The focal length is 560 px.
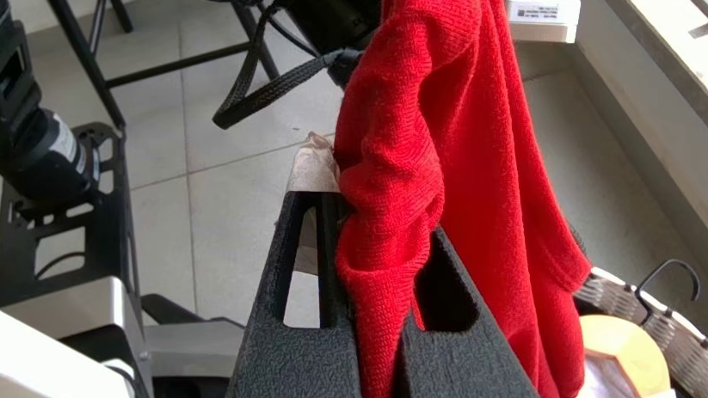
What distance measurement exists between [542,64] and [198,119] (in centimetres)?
78.9

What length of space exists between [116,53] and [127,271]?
44.66 inches

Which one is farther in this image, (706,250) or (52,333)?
(706,250)

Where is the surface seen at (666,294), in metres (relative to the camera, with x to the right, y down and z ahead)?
(0.484, 0.148, 0.919)

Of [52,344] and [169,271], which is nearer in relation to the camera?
[52,344]

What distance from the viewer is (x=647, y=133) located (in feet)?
3.20

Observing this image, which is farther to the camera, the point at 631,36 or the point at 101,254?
the point at 631,36

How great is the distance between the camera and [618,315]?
61.1 centimetres

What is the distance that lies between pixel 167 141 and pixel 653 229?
100.4 cm

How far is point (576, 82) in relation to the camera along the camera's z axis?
1190 mm

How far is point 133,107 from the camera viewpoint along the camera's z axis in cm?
136.8

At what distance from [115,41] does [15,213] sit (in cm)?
107.4

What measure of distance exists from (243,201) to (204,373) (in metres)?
0.51

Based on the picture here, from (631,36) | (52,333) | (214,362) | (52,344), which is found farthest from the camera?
(631,36)

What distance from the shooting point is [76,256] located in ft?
1.92

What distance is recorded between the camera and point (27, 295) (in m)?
0.55

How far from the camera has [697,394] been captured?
57.1 centimetres

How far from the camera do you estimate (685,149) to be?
0.88m

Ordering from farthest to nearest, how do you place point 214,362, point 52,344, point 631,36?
point 631,36, point 214,362, point 52,344

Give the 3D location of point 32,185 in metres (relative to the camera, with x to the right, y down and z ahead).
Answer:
(-0.344, -0.015, 0.566)

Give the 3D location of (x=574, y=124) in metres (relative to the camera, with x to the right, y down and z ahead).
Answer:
(0.428, -0.148, 1.129)

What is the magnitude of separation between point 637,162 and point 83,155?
0.92 metres

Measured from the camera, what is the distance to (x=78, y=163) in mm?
592
